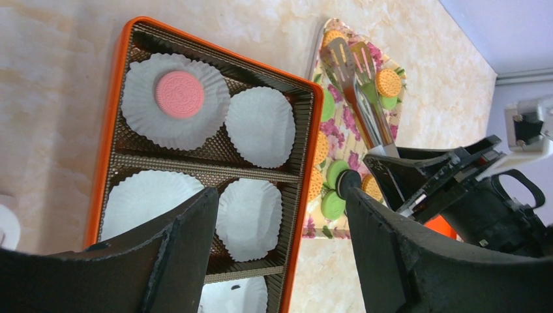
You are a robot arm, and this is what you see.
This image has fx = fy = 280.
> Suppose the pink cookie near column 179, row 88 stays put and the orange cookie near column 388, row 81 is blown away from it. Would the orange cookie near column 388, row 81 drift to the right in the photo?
Yes
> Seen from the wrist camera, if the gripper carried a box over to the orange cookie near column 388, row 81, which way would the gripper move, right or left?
Right
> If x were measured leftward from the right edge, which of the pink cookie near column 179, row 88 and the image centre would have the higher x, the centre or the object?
The object
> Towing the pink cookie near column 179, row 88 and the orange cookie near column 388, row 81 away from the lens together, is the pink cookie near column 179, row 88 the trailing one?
Yes
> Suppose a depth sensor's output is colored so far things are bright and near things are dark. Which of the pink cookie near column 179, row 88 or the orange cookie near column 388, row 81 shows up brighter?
The orange cookie
